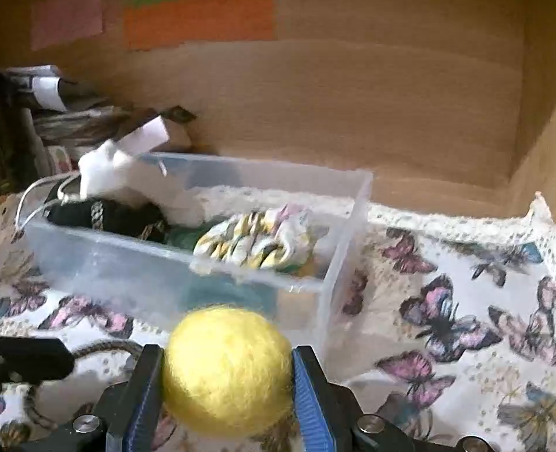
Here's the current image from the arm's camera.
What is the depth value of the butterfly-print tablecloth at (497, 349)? 21.3 centimeters.
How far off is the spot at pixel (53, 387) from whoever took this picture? 17.8 centimeters.
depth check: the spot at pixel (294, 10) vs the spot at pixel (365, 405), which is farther The spot at pixel (294, 10).
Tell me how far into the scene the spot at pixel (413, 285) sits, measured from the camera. 27.8 centimeters.
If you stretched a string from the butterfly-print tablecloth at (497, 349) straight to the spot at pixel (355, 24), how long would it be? 36.6 centimeters.
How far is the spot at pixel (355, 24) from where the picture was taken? 37.5 centimeters.
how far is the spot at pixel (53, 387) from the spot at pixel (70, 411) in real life 2.5 centimeters.
